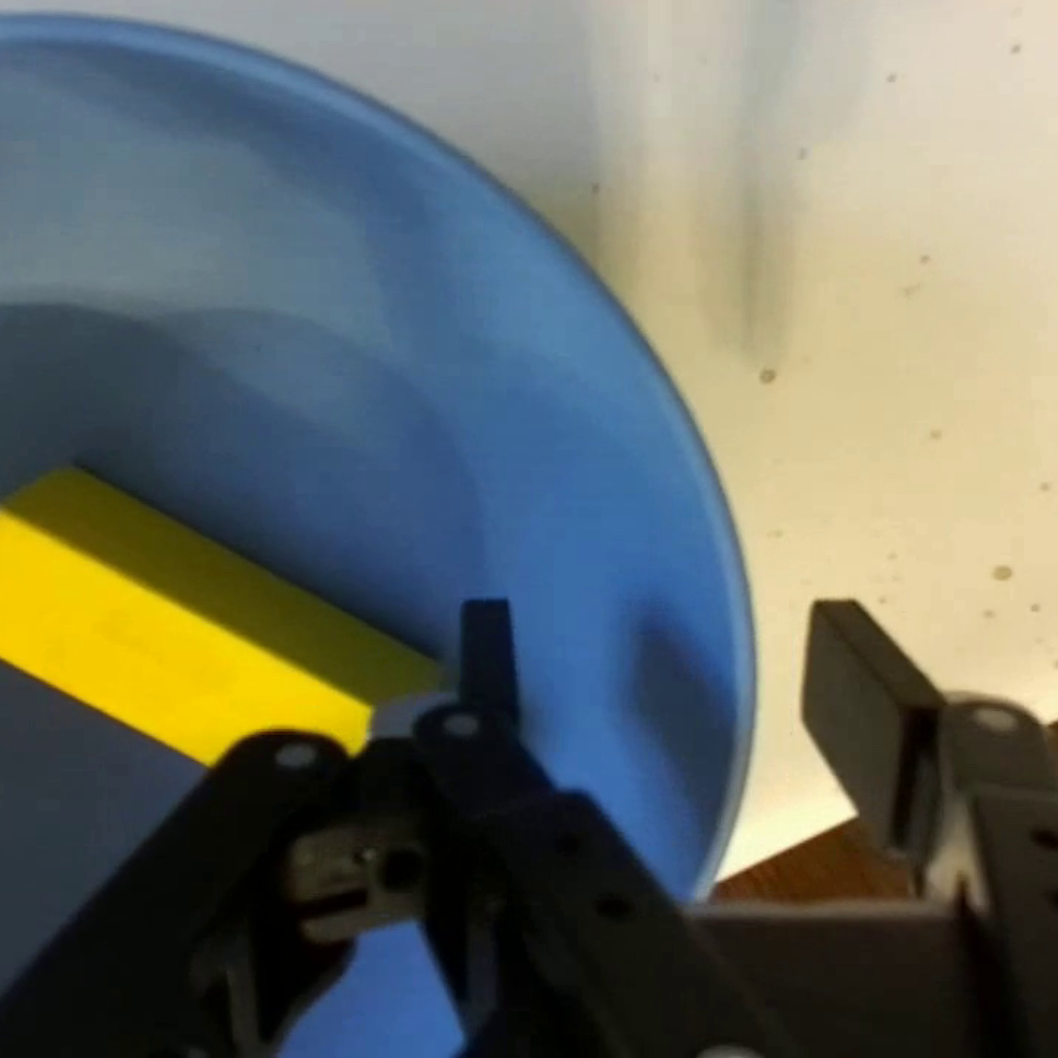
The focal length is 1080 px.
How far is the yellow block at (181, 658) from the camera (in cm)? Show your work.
True span ≈ 3.8 cm
Edge pixels: (142, 732), (236, 554)
Span in pixels = √((236 - 142)² + (732 - 554)²) = 201 px
Depth = focal length × true span / span in pixels = 1080 × 3.8 / 201 = 20.4 cm
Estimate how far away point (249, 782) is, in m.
0.11
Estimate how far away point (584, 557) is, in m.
0.18
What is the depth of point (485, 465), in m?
0.20
